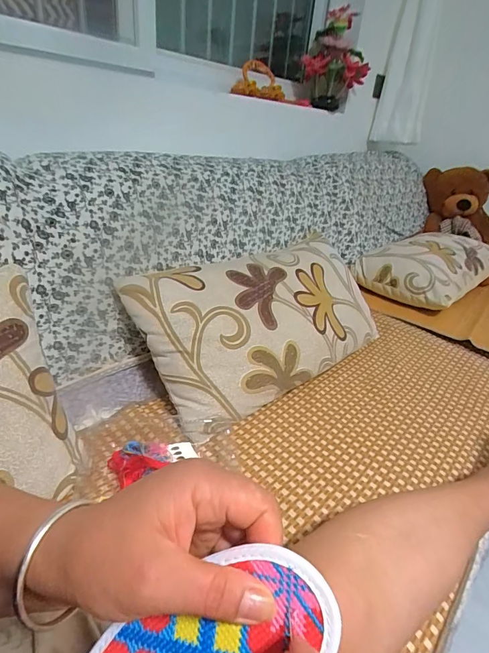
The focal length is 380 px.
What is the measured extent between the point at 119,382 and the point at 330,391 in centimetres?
44.8

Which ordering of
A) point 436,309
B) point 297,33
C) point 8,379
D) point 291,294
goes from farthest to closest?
point 297,33, point 436,309, point 291,294, point 8,379

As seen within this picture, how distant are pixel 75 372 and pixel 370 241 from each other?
3.809 ft

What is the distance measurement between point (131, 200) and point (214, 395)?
432mm

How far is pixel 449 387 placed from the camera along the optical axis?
34.88 inches

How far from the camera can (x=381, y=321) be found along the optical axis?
1173 mm

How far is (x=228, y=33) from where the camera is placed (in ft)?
5.24

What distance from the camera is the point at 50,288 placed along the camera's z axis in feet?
2.13

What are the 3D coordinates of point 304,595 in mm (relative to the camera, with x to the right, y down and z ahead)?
(28, 126, 176)

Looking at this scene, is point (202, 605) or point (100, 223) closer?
point (202, 605)

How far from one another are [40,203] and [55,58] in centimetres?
43.1

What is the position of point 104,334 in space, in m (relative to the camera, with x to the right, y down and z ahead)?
(-0.273, 0.016, 0.731)

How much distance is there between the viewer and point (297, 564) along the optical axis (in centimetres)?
18.0

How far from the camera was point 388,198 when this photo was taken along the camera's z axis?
1.55 m

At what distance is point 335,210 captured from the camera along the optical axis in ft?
4.21

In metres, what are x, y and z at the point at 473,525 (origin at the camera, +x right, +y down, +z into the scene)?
(0.314, 0.273, 0.513)

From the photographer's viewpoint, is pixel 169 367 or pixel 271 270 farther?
pixel 271 270

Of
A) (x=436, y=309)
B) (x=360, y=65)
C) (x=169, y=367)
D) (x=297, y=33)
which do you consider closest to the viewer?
(x=169, y=367)

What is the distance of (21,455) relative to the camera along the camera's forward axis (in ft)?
1.57

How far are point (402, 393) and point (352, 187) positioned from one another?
32.68 inches

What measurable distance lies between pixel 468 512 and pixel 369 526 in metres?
0.17

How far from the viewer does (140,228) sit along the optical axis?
75.7cm
